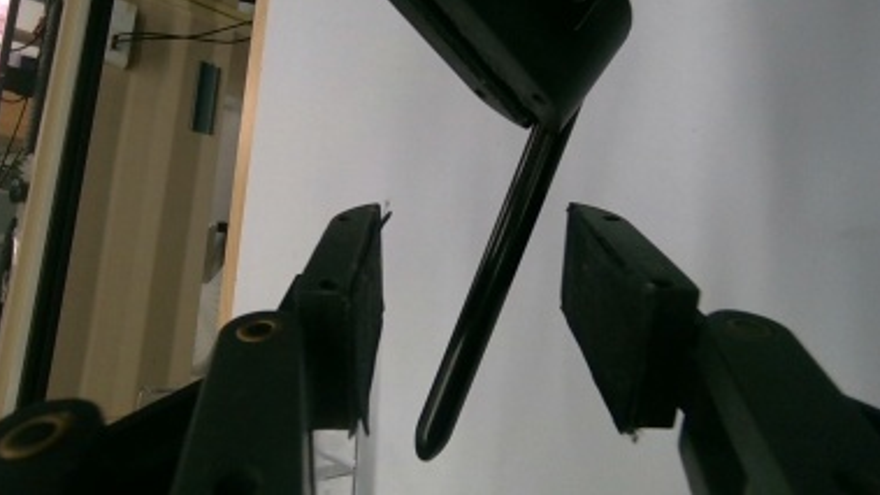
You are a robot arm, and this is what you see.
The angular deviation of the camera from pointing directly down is 48 deg.
